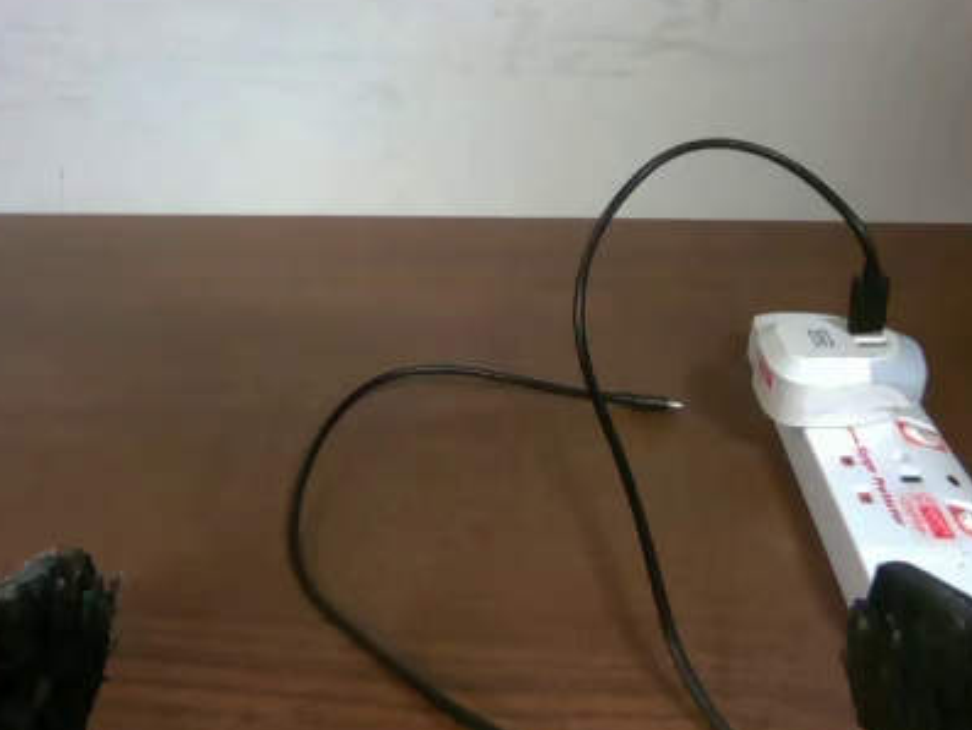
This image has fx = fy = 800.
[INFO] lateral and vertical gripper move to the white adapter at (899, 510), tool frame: right by 16.1 centimetres, down by 13.2 centimetres
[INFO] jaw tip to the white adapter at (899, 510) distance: 27.3 centimetres
